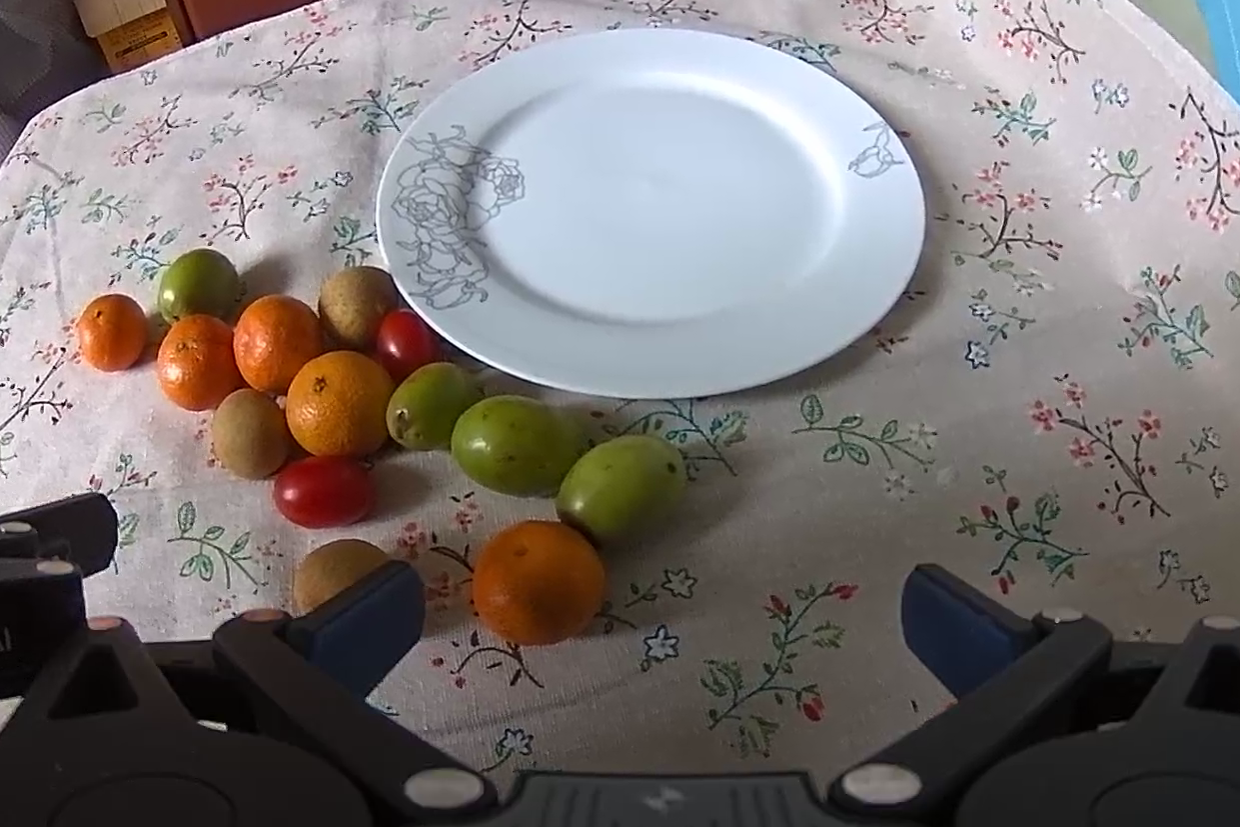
(1) How wide do my fingers need to spread to hold the oval green fruit located at x=519, y=446? Round it. Say it as you would aloud.
Solution: Three centimetres.
(2) Give me the width of the orange located at x=541, y=577, please. Round it. Say it as you would aloud.
Solution: Three centimetres.
(3) Determine the length of the spotted green fruit located at x=629, y=482. Round it. Say it as you would aloud.
Solution: Four centimetres.
(4) How far is the orange located at x=541, y=577 away from the white plate located at x=629, y=211? Round it. Say it as you would aloud.
Solution: Fifteen centimetres.
(5) Tell me if the spotted green fruit located at x=629, y=482 is wider than 5.5 centimetres. Reply YES or NO.
Solution: NO.
